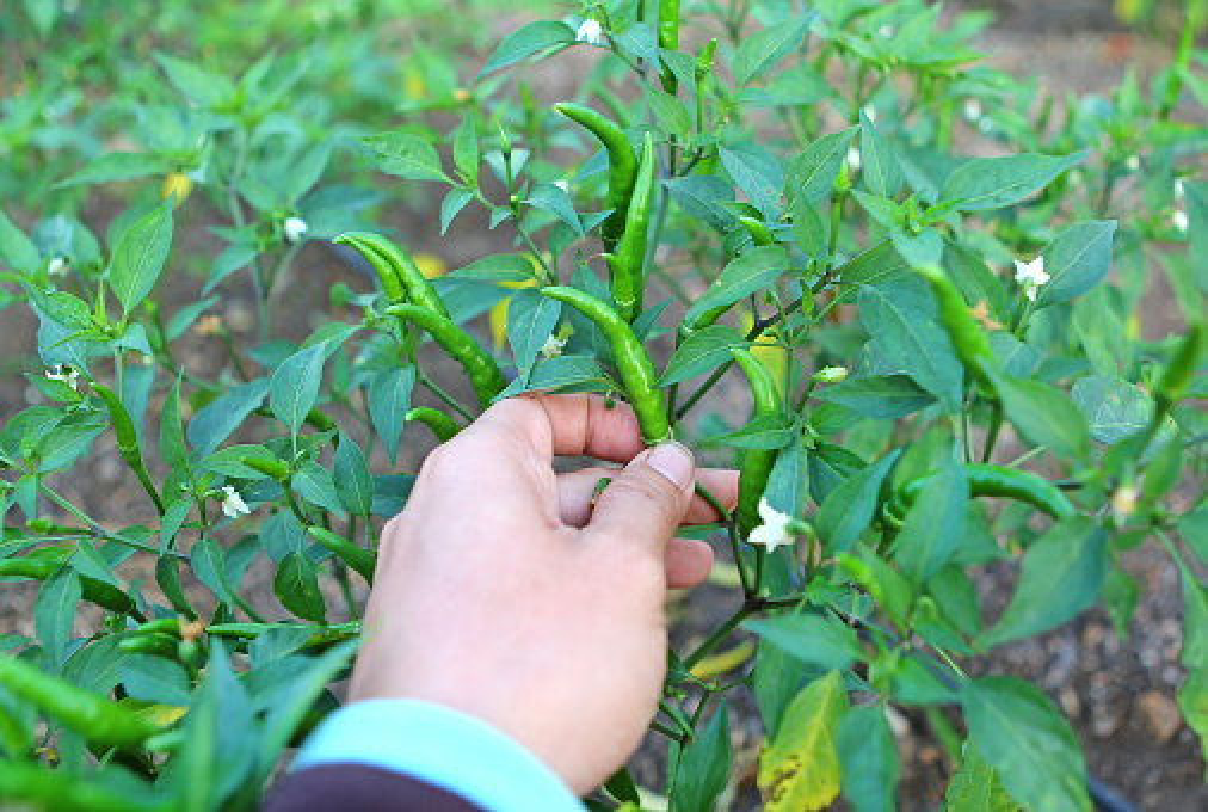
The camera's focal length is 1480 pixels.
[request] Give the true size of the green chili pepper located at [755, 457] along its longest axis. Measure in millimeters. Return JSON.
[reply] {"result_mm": 59}
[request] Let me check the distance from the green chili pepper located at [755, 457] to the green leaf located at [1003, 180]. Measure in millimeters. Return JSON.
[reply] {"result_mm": 117}
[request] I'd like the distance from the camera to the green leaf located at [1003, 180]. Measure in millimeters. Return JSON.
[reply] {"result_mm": 460}
